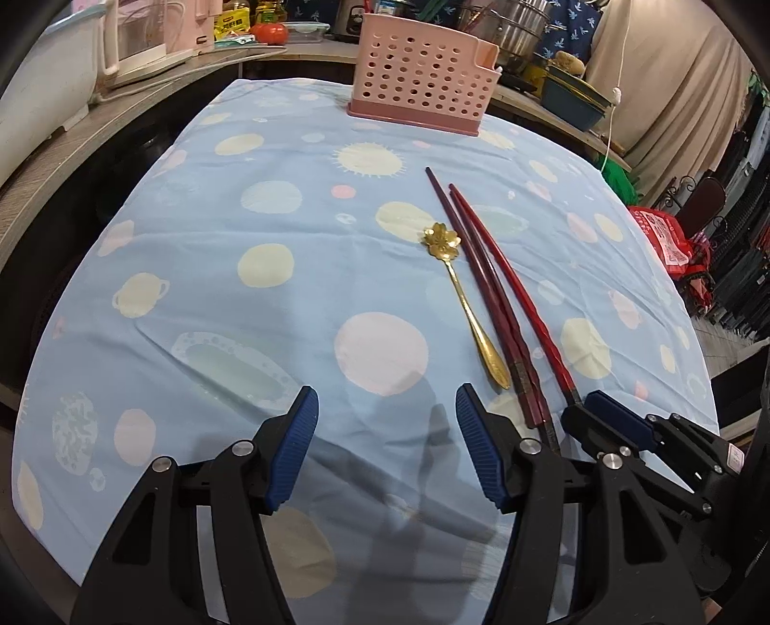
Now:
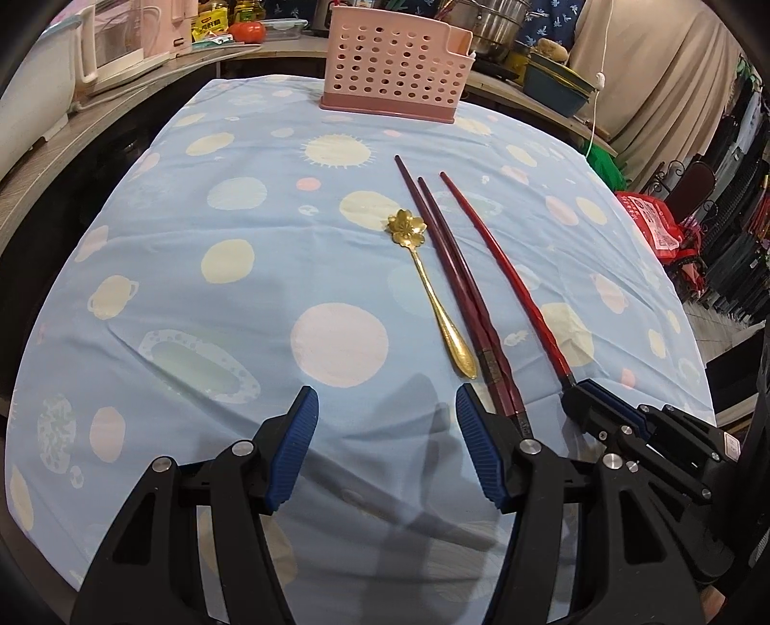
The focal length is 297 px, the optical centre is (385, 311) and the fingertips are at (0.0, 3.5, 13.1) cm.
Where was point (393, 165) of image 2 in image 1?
[425, 176]
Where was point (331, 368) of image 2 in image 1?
[375, 376]
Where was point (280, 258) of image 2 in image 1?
[320, 265]
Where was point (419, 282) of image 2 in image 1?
[455, 295]
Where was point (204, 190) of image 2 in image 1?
[236, 191]
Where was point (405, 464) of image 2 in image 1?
[443, 468]
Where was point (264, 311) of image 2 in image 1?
[305, 318]
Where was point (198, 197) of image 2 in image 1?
[230, 198]
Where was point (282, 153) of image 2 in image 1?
[314, 158]
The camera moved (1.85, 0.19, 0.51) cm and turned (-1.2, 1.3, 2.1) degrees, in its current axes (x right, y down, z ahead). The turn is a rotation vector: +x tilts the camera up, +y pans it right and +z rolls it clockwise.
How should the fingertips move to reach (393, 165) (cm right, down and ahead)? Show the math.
Same point in image 1: (425, 176)
Lens distortion: too large to triangulate
Estimated depth: about 24.7 cm
Right of the camera: about 0.8 cm
Down from the camera: about -13.4 cm
Offset = (right, down, depth) - fingertips = (0.8, -13.4, 24.7) - (0.0, 3.5, 13.1) = (0.8, -16.9, 11.6) cm
Between the fingers? no
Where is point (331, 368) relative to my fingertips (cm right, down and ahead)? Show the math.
Same point in image 1: (375, 376)
Lens distortion: small
With the camera's turn undone = (375, 376) rotated by (1.2, -1.3, -2.1) degrees = (371, 370)
Disparity in x = 371 - 331 = 40 px
Pixels from centre = 371 - 385 = -14 px
Depth = (focal length * move right - pixels from centre * move ahead) / disparity = (297 * 1.85 - (-14) * 0.51) / 40 = (549.45 - (-7.14)) / 40 = 556.59 / 40 = 13.9 cm
Right of the camera = (x - centre x) * depth / focal length = (331 - 385) * 13.9 / 297 = -2.5 cm
Down from the camera = (y - centre y) * depth / focal length = (368 - 311) * 13.9 / 297 = 2.7 cm
Offset = (right, down, depth) - fingertips = (-2.5, 2.7, 13.9) - (0.0, 3.5, 13.1) = (-2.5, -0.8, 0.8) cm
Between the fingers? maybe
